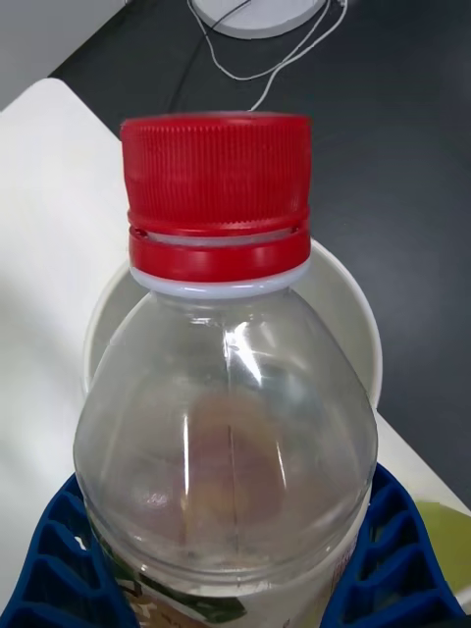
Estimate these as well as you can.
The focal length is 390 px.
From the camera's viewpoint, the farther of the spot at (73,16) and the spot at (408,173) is the spot at (73,16).
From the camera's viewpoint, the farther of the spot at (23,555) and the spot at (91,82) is the spot at (91,82).
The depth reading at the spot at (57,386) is 0.526m.
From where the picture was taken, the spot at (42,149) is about 0.598m away.
